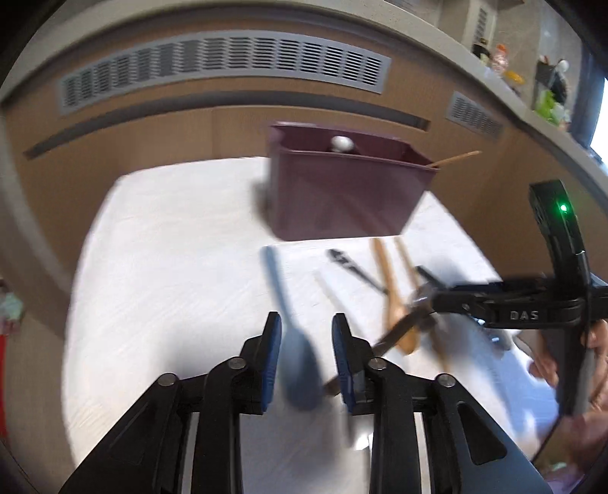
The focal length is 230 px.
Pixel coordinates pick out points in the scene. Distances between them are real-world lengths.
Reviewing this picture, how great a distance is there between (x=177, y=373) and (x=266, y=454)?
0.088 metres

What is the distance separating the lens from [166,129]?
0.958 feet

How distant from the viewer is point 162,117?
275 mm

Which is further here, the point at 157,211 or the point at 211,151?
the point at 211,151

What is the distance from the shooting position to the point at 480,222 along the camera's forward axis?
68.7cm

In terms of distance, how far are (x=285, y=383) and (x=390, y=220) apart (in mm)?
214

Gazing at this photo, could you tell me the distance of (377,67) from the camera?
0.299 metres

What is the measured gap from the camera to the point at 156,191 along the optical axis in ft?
0.910

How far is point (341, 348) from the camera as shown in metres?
0.090

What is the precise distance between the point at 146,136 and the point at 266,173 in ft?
0.739

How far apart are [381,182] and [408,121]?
12.62 inches

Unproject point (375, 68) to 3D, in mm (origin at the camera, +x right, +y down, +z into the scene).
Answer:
(125, -332, 300)

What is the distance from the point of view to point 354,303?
0.213 m

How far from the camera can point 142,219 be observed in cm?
23.7

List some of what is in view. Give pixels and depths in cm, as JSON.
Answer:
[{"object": "white cloth", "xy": [171, 247], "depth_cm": 21.9}, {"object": "blue spoon", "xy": [300, 374], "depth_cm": 16.1}, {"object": "white-tipped utensil", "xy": [341, 143], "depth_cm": 23.6}, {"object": "purple bin", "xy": [342, 194], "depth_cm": 22.0}]

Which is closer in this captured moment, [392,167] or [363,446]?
[363,446]

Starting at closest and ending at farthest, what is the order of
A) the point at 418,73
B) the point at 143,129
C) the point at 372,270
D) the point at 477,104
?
the point at 372,270 → the point at 143,129 → the point at 418,73 → the point at 477,104

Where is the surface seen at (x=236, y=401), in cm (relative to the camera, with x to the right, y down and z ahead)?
(-2.1, 4.5, 6.1)
